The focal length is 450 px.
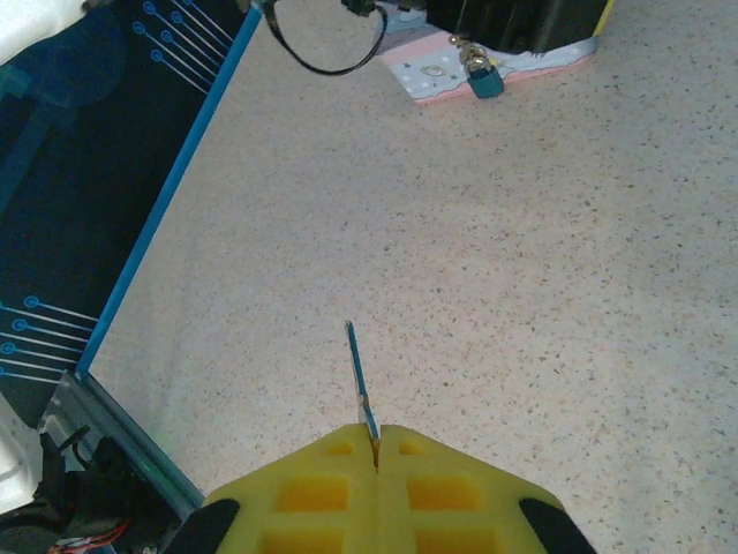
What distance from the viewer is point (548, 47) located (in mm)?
231

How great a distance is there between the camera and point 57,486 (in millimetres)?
409

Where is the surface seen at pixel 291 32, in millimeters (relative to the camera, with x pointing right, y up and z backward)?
(-119, 372, -670)

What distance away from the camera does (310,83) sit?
1.925 feet

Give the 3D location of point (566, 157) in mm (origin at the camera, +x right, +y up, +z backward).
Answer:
(147, 93, -336)

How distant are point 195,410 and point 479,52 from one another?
1.463ft

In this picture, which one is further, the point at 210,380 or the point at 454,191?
the point at 210,380

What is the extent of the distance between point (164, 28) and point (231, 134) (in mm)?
241

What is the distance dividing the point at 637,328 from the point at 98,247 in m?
0.753

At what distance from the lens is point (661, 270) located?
27.3 centimetres

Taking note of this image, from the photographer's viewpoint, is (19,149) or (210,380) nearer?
(210,380)

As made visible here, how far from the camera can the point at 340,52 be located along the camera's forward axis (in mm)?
570

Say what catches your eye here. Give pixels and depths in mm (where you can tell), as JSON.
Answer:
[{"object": "key", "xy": [359, 367]}, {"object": "padlock", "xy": [484, 81], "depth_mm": 383}]

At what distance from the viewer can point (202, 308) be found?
54.9 cm

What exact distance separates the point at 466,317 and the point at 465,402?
2.43 inches

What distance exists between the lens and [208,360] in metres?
0.505

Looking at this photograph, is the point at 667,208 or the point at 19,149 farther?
the point at 19,149

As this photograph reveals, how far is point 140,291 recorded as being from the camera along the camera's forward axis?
2.172 ft
